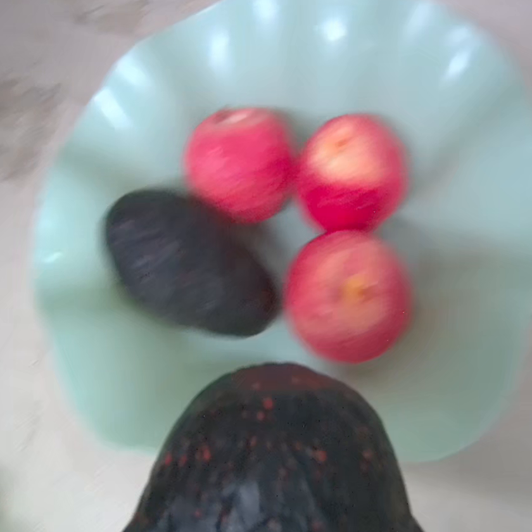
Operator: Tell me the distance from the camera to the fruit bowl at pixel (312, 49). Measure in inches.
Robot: 8.7 inches.
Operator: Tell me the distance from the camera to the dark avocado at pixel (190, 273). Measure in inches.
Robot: 7.4 inches.
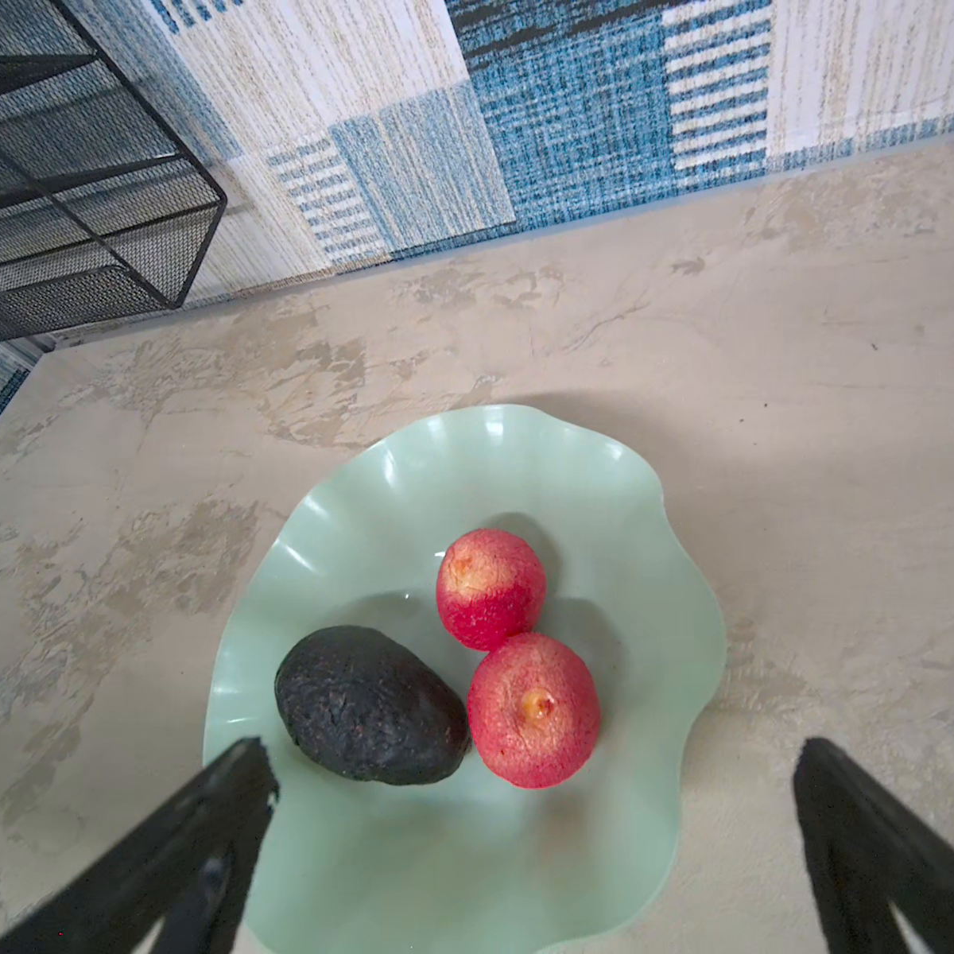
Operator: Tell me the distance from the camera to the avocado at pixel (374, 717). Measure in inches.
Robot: 8.9 inches.
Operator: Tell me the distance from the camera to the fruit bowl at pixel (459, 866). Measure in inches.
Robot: 8.6 inches.
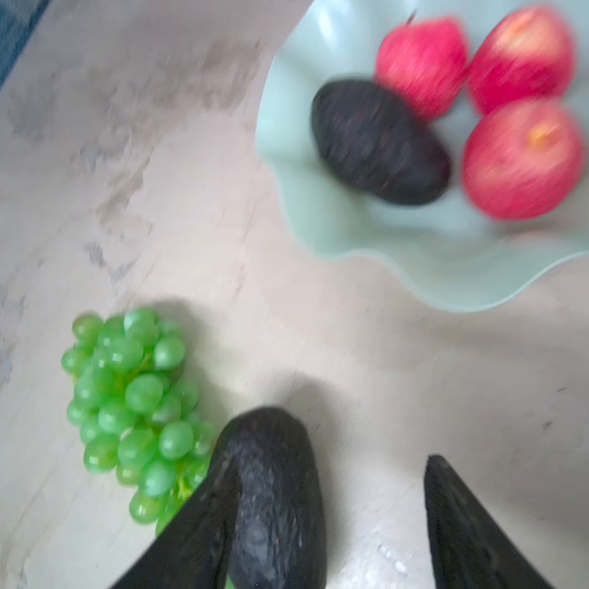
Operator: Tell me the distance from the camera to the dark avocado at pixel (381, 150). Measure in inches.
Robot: 7.0 inches.
